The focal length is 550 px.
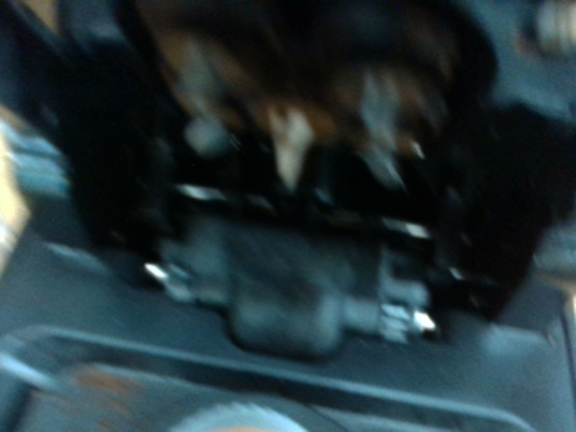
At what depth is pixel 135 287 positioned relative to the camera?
112mm

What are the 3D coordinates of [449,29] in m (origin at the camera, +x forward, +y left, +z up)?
(0.053, -0.014, 0.018)

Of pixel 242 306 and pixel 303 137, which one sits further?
pixel 242 306

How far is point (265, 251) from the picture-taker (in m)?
0.084

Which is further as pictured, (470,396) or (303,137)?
(470,396)

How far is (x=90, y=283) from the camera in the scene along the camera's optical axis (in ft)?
0.367

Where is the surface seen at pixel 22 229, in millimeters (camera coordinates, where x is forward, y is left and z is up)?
(118, 58, -3)

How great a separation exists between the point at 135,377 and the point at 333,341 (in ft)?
0.132

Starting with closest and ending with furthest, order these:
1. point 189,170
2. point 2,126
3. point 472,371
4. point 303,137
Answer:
point 303,137
point 2,126
point 472,371
point 189,170

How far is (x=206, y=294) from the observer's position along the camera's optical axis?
111 millimetres

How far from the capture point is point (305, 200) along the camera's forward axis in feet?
0.373

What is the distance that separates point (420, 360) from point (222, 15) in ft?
0.260

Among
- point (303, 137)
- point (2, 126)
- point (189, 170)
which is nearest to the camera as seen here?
point (303, 137)

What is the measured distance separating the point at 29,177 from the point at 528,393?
0.332 feet

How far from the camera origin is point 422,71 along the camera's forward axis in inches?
2.19

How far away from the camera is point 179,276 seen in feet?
0.369

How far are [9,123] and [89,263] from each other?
0.038m

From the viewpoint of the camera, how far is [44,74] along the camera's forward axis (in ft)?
0.262

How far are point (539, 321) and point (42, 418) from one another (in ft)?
0.321

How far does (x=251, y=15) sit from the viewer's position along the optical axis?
0.175 feet

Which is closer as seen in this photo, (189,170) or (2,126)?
(2,126)

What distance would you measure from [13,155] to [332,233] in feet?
0.191

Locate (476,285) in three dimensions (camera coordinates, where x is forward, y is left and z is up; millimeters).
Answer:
(122, -39, -15)
